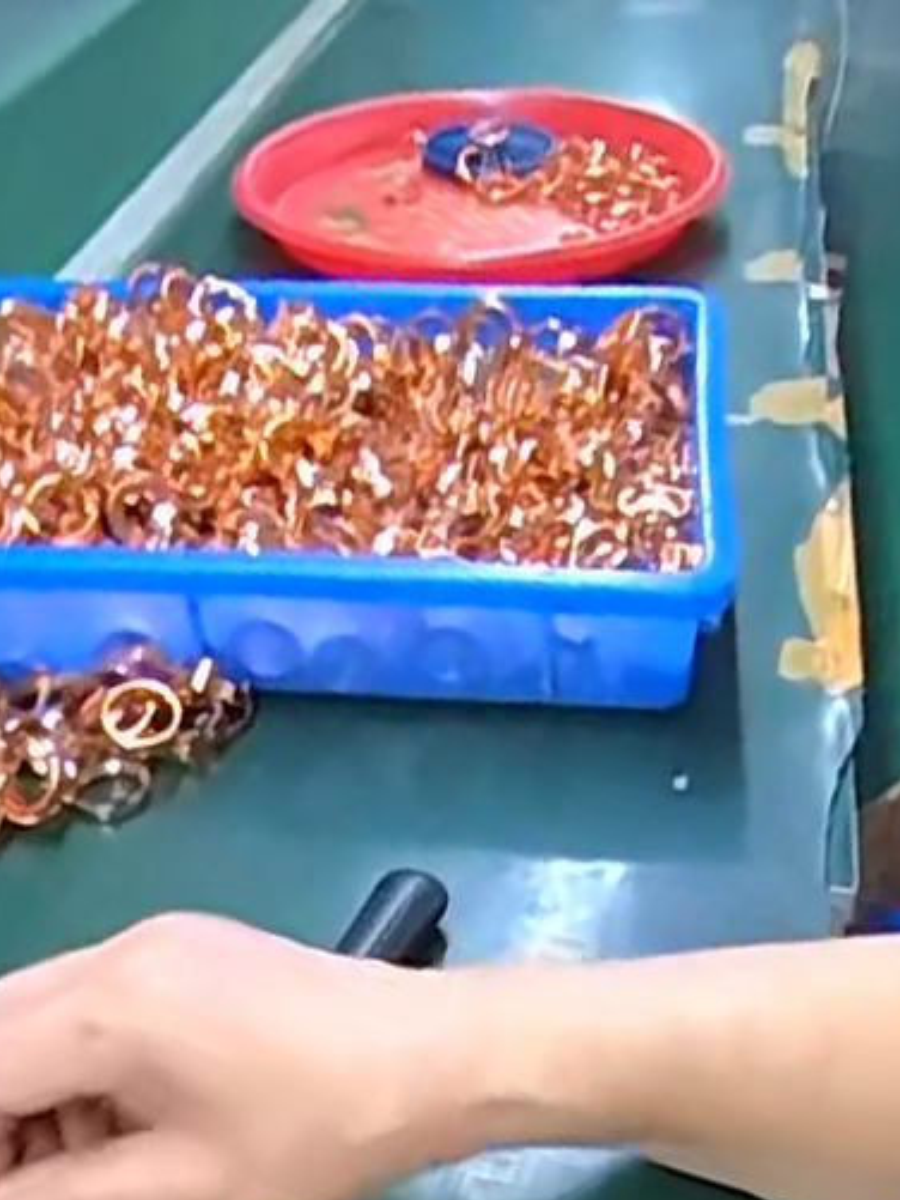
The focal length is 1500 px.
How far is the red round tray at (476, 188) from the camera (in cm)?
93.2
